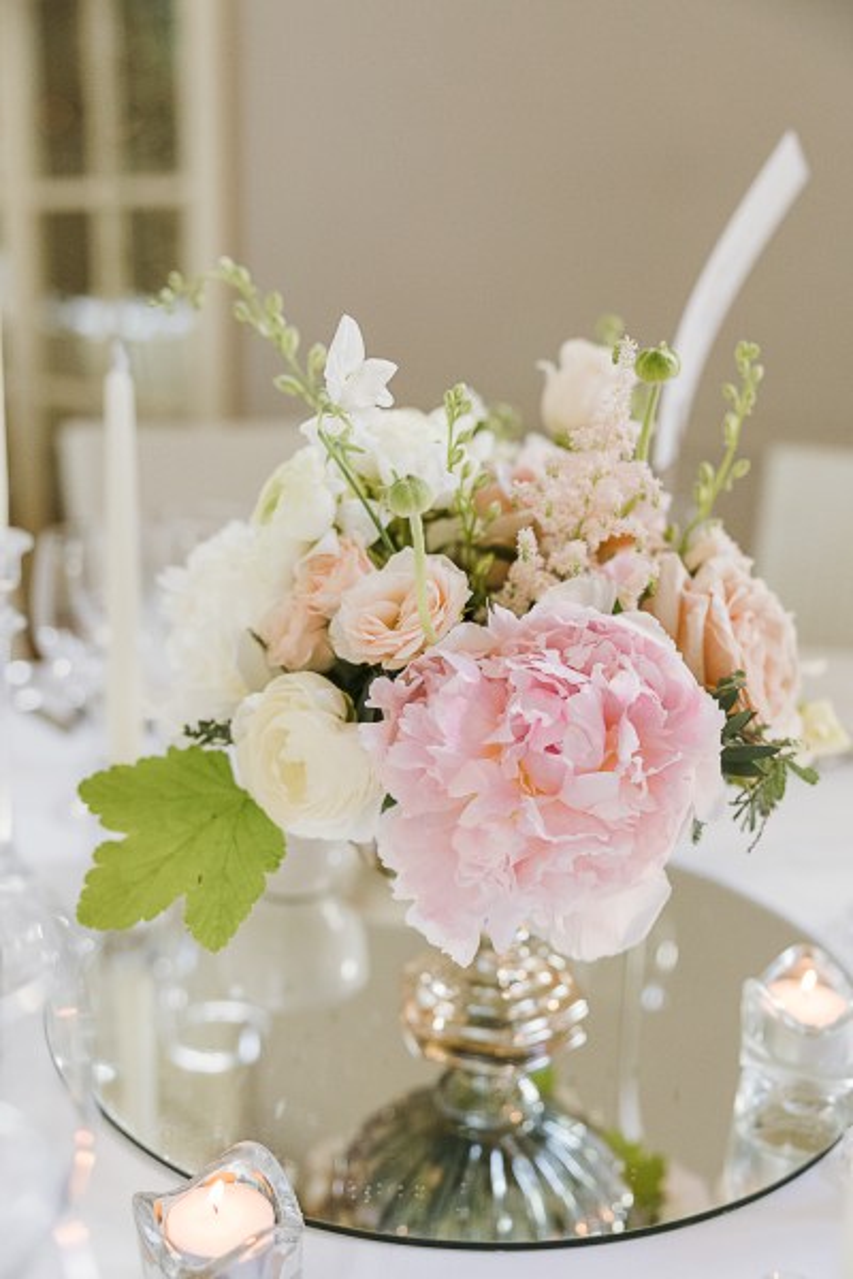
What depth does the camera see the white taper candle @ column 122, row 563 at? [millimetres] 1011mm
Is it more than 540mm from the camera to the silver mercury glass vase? yes
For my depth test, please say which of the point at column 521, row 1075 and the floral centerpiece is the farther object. the point at column 521, row 1075
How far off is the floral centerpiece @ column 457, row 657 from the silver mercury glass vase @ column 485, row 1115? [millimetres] 238mm
